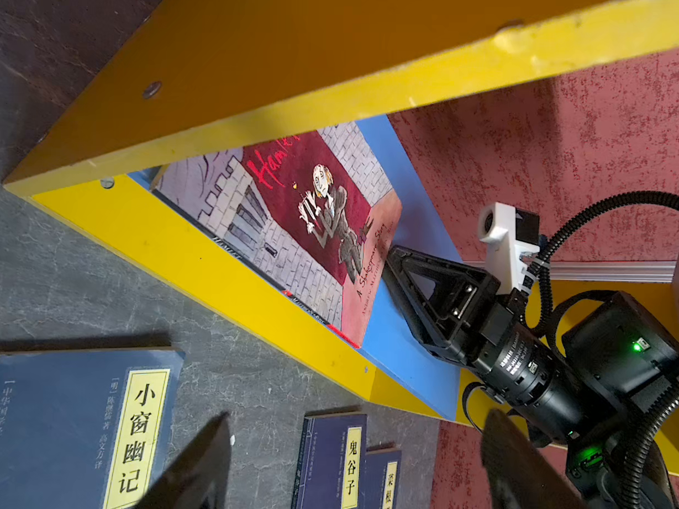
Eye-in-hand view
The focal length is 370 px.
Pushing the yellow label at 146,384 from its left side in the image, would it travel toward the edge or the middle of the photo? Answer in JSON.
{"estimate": "the middle"}
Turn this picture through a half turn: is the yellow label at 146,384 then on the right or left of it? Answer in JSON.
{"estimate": "right"}
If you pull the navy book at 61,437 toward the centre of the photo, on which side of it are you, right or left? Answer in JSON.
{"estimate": "right"}
